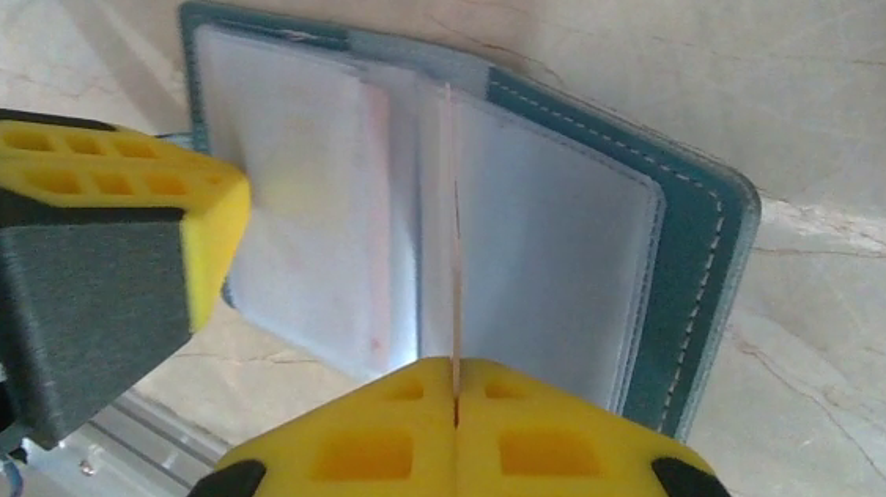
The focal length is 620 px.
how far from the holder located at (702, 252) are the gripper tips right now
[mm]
57 mm

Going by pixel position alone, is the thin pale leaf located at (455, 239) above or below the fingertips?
above

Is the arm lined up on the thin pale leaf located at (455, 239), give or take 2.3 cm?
yes

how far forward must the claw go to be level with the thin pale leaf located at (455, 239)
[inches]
2.2 in

